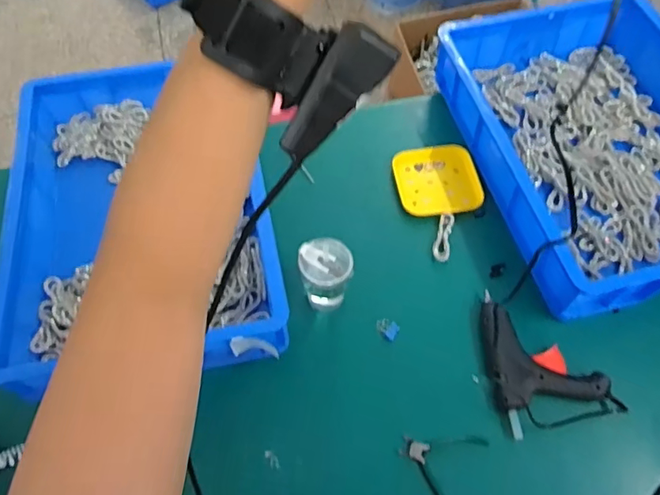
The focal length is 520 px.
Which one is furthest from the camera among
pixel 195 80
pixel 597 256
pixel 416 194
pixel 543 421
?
pixel 416 194

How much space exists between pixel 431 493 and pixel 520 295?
31.7 cm

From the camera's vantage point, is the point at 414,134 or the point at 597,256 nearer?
the point at 597,256

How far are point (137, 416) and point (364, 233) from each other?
68.0cm

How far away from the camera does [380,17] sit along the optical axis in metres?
2.035

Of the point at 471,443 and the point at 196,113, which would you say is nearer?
the point at 196,113

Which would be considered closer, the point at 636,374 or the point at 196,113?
the point at 196,113

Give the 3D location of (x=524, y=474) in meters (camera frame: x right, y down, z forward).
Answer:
(0.246, 0.288, 0.677)

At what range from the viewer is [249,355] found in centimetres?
74.9

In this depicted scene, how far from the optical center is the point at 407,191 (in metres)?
0.907

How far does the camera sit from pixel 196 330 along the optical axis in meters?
0.266

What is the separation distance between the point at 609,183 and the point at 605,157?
0.159 feet

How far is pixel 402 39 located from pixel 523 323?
1.208m

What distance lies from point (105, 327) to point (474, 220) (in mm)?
724

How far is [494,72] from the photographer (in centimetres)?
101.5

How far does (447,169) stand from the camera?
0.919 m

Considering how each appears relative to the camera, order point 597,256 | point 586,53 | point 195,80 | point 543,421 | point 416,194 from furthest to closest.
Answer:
point 586,53
point 416,194
point 597,256
point 543,421
point 195,80

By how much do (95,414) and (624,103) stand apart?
38.30 inches

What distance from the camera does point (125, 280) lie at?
0.239 metres

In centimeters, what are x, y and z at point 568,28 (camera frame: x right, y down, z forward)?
(43.5, -39.9, 97.7)

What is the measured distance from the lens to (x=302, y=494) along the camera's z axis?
691mm

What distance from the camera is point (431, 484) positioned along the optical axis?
0.691m

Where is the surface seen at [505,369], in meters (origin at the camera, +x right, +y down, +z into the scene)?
(0.244, 0.171, 0.744)
